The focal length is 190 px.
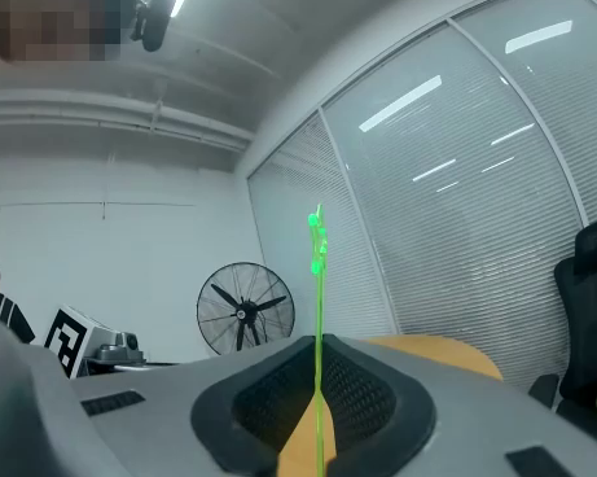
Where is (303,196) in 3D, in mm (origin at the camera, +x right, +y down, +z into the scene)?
(37, -324, 1485)

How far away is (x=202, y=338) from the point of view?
1.441 metres

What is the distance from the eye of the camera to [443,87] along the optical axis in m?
0.726

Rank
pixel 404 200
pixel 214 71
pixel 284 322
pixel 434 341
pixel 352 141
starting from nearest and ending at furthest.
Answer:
1. pixel 434 341
2. pixel 404 200
3. pixel 352 141
4. pixel 284 322
5. pixel 214 71

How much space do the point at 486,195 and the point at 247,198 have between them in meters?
1.966

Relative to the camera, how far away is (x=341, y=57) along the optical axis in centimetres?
114.8

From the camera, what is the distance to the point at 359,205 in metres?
1.155

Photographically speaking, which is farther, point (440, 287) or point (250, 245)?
point (250, 245)

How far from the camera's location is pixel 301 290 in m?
1.546

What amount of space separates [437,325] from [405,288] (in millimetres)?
269

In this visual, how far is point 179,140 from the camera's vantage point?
6.409 feet

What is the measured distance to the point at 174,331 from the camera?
1.354m

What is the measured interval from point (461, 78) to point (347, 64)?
2.650 ft

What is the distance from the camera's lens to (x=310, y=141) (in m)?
1.421

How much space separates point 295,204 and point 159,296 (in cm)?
132.8

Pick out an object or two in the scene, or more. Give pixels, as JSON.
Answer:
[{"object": "star", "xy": [317, 239]}]

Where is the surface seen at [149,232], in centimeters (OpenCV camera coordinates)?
(-129.3, -5.1, 150.6)

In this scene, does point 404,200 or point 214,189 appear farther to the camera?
point 214,189
